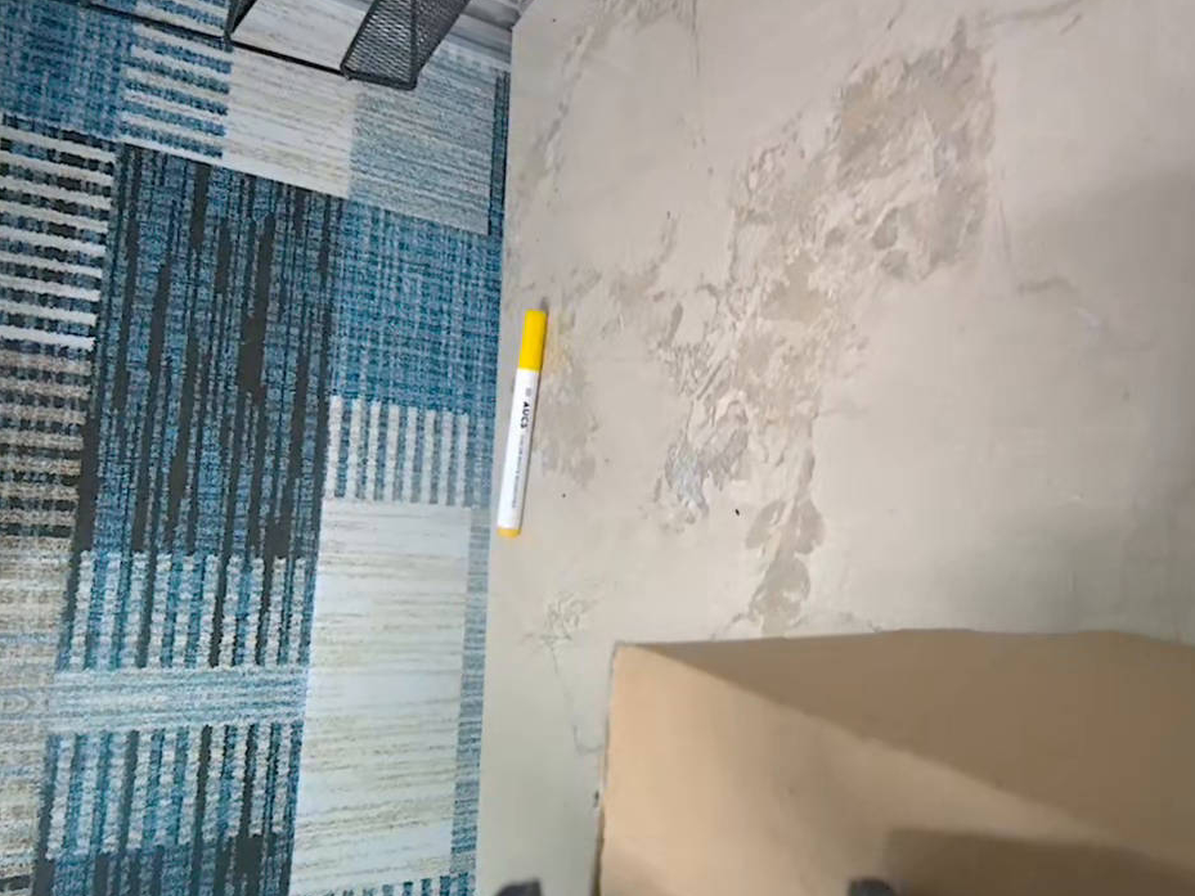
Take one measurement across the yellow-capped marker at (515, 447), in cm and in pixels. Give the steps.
Actual size ≈ 14.1 cm
Endpoints: (504, 536), (534, 310)
Size in the image = √((534 - 504)² + (536 - 310)²) = 228 px
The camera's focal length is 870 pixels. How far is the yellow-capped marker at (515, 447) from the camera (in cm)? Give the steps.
Depth = focal length × actual size / size in the image = 870 × 14.1 / 228 = 53.8 cm
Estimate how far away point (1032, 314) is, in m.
0.26
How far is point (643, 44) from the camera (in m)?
0.49
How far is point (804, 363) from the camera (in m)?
0.35
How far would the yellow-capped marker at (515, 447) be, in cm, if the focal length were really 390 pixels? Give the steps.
Depth = focal length × actual size / size in the image = 390 × 14.1 / 228 = 24.1 cm
